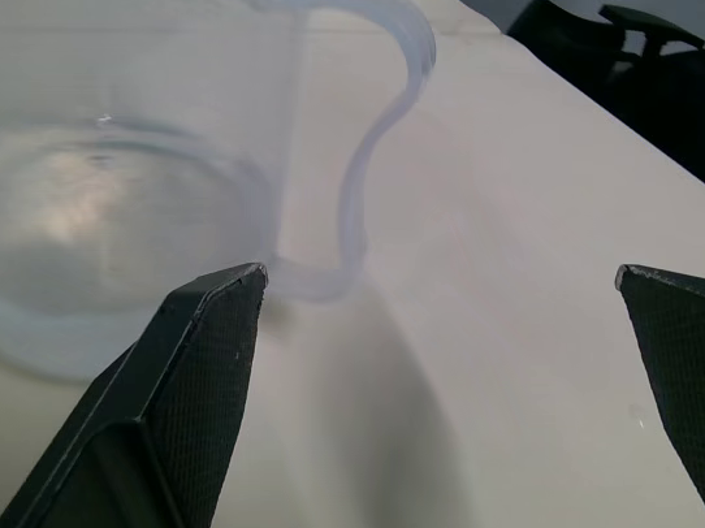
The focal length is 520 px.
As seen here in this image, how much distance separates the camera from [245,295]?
0.294 ft

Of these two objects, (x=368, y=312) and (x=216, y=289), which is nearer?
(x=216, y=289)

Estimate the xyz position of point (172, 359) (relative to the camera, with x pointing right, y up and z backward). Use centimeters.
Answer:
(-2.2, -1.2, -6.4)

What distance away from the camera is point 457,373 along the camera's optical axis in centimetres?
15.3

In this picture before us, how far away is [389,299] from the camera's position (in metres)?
0.166

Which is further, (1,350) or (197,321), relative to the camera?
(1,350)

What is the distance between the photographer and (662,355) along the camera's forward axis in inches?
3.34

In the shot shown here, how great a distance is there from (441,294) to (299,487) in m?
0.080

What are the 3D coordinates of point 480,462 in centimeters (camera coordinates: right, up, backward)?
(3.4, -5.2, -13.5)

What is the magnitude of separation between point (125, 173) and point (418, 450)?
13.6 centimetres

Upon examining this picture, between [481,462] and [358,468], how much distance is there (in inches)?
1.33

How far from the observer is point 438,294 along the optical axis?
0.566 feet

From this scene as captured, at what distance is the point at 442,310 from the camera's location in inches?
6.63

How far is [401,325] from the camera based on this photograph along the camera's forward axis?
16.0 centimetres

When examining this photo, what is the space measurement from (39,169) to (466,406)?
160 mm

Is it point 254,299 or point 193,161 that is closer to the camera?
point 254,299

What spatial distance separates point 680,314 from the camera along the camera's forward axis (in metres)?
0.080
